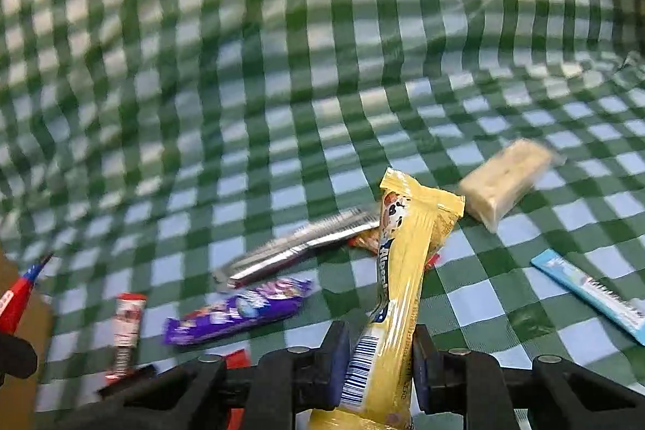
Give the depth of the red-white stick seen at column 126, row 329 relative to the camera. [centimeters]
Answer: 28.2 centimeters.
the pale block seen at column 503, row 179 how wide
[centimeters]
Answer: 4.4 centimeters.
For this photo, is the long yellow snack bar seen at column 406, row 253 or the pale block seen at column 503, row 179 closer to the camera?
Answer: The long yellow snack bar.
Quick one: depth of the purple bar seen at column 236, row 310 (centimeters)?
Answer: 26.6 centimeters.
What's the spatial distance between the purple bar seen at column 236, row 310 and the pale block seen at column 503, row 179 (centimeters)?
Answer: 23.3 centimeters.
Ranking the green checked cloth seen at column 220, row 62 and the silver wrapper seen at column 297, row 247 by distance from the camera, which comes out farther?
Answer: The green checked cloth.
